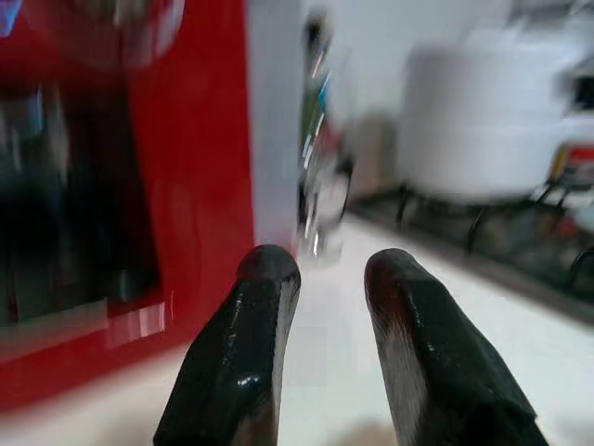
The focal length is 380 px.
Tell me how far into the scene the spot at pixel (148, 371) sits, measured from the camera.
0.253 m
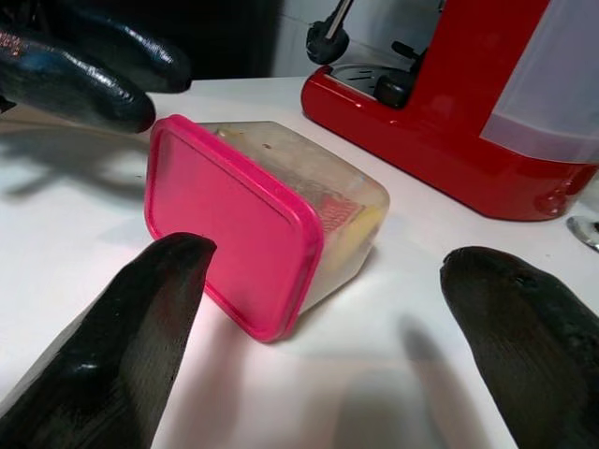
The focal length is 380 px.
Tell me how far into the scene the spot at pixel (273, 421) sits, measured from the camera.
0.131 m
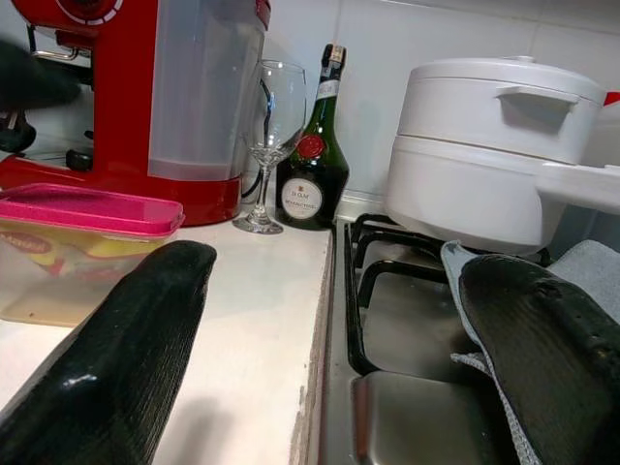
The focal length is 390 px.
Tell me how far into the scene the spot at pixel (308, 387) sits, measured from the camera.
0.207 m
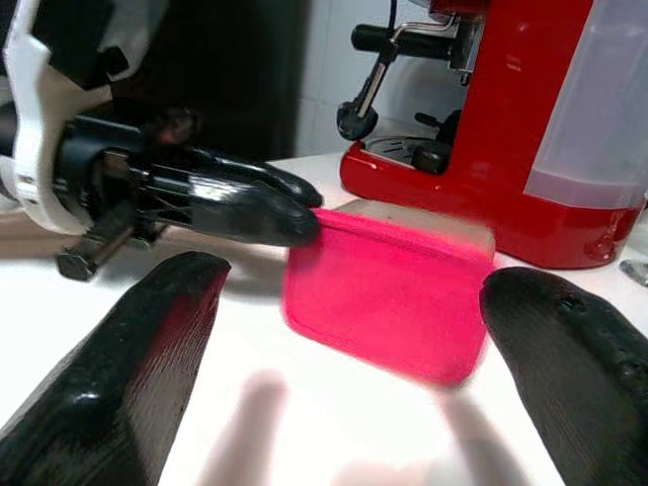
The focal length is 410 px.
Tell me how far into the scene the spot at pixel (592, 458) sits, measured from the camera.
0.066 m
